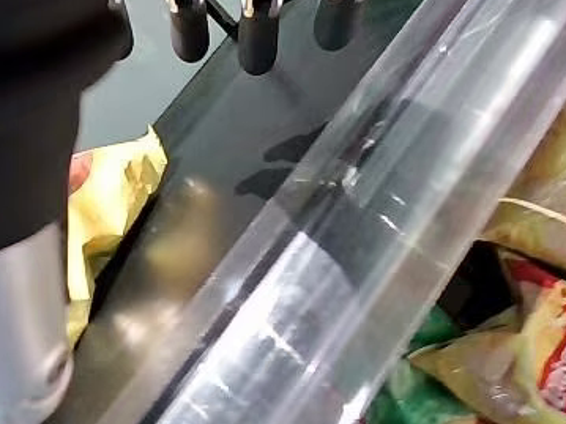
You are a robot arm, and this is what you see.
The camera is separated from the spot at pixel (130, 410) by 10.7 cm.
For the spot at pixel (14, 404) versus the spot at pixel (394, 237), the deeper object is the spot at pixel (394, 237).
Along the camera's viewing axis, the spot at pixel (376, 200) is 12.3 cm out.
The spot at pixel (130, 410) and the spot at pixel (51, 245) sit about 5.4 cm from each other.
The picture puts the spot at pixel (29, 257) at a depth of 6.5 cm.
The spot at pixel (51, 245) lies at roughly 6.8 cm from the camera.
In camera coordinates, the spot at pixel (51, 328) has a depth of 7.6 cm.
